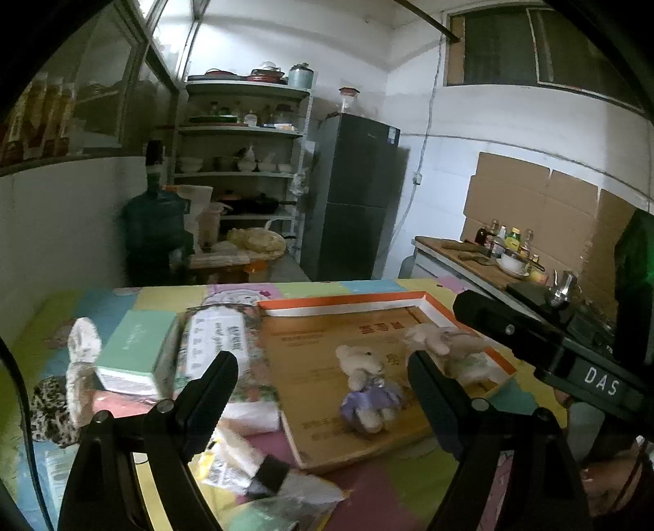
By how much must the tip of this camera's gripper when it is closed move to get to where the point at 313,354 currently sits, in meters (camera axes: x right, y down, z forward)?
(-0.013, 0.049, 0.167)

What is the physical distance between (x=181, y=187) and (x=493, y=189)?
181.8 centimetres

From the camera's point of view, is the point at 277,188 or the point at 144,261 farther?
the point at 277,188

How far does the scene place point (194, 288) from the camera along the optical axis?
39.6 centimetres

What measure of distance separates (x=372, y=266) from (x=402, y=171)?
971 millimetres

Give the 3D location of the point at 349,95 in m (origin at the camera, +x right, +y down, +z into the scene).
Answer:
(0.218, -1.696, 1.760)

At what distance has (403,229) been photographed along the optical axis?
7.072 feet

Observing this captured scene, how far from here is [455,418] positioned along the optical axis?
0.215 feet

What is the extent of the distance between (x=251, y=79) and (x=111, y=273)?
172.1 centimetres

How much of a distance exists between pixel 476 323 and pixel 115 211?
3.340 feet

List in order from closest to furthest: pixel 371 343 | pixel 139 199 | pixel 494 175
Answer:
pixel 371 343 < pixel 139 199 < pixel 494 175

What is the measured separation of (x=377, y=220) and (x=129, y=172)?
1.921 metres

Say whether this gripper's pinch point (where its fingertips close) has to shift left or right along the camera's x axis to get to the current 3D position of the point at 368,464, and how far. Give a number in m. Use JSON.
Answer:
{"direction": "right", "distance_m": 0.039}

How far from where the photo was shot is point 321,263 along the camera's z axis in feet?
6.947

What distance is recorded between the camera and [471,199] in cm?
143.9

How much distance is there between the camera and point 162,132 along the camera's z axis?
4.237ft

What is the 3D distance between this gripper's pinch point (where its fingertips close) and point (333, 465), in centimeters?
10.8

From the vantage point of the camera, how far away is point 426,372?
93 mm

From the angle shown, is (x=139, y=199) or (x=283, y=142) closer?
(x=139, y=199)

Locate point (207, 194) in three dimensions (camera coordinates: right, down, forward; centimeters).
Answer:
(-60.5, -46.7, 113.0)

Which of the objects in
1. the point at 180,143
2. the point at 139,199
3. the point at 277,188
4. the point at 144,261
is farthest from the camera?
the point at 277,188

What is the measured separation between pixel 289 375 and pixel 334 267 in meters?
1.966

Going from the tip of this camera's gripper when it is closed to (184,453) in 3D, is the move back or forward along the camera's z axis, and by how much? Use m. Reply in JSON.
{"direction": "back", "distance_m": 0.076}

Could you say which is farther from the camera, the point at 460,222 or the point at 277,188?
the point at 277,188

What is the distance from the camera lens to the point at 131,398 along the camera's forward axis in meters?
0.147

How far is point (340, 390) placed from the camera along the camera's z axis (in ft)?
0.826

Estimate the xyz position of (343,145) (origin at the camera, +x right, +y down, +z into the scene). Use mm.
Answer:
(137, -1050, 1668)
